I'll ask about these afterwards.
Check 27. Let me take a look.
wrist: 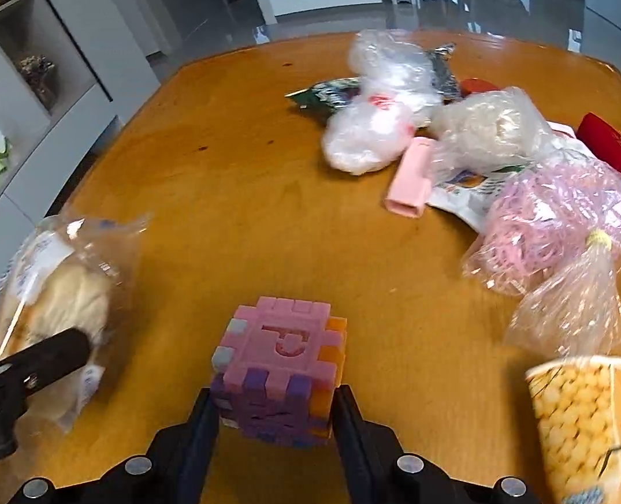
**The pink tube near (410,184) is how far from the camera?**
226mm

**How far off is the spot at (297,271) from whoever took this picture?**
217mm

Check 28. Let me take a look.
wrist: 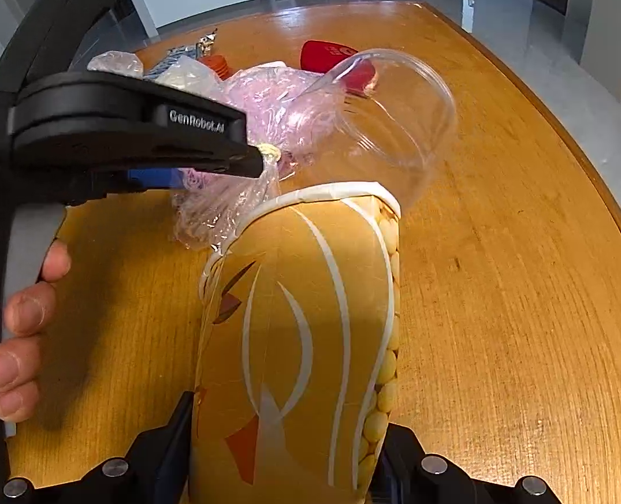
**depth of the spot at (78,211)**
251mm

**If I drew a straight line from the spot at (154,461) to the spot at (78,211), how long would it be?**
254mm

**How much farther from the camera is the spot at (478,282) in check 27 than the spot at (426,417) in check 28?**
51mm

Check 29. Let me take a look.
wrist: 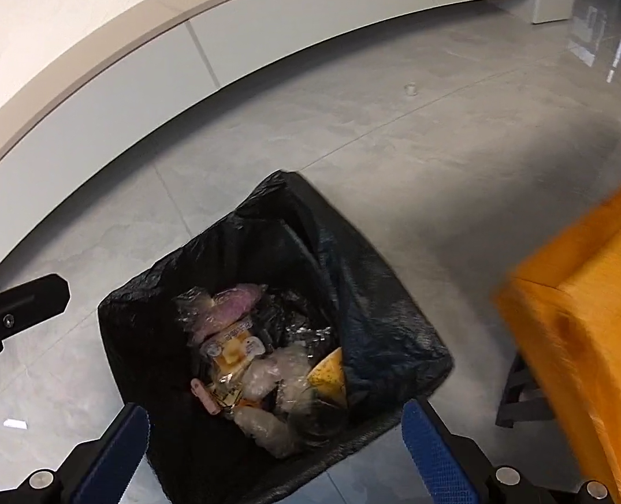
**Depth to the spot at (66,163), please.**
565mm

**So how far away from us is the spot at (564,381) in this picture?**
99mm

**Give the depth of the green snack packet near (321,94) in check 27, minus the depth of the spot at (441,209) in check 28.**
86mm

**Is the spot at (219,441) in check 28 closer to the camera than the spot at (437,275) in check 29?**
yes

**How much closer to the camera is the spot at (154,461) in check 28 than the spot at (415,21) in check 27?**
1686mm

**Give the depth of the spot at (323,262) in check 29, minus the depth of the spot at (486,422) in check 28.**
272mm

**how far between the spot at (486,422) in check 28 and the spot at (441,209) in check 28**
123mm

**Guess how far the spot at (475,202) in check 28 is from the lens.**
205mm

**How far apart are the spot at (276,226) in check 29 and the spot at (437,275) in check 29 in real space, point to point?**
290mm

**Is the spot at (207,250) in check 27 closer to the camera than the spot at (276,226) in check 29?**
yes

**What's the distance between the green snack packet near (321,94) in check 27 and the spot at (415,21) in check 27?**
2046mm

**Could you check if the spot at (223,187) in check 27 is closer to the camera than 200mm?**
no

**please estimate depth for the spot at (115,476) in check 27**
59mm

